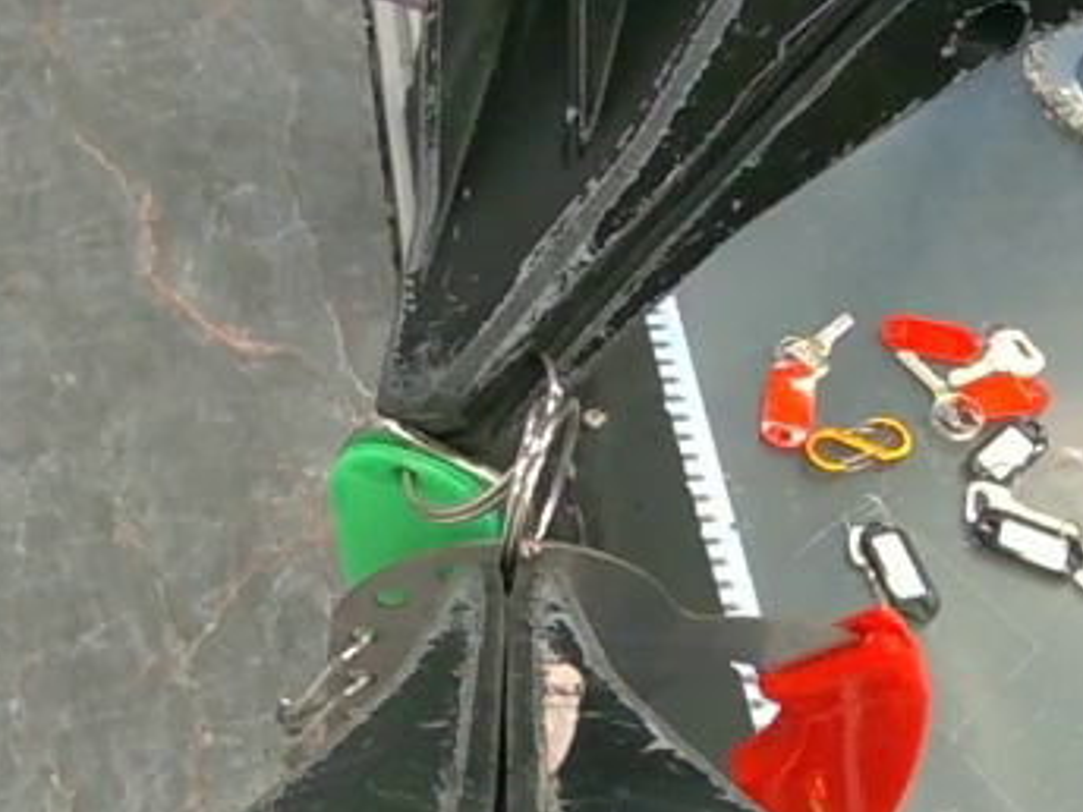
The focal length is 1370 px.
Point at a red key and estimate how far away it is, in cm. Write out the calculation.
Pixel: (933, 341)
Edges: (881, 327), (982, 352)
Size in the image = √((982 - 881)² + (352 - 327)²) = 104 px
Real size ≈ 5.0 cm
Distance from the camera = focal length × real size / size in the image = 1370 × 5.0 / 104 = 65.9 cm
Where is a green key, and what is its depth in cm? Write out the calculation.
Pixel: (388, 461)
Edges: (336, 512), (477, 468)
Size in the image = √((477 - 336)² + (512 - 468)²) = 148 px
Real size ≈ 1.8 cm
Distance from the camera = focal length × real size / size in the image = 1370 × 1.8 / 148 = 16.7 cm
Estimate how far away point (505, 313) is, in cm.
15.2
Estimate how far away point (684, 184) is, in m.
0.152
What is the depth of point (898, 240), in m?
0.702
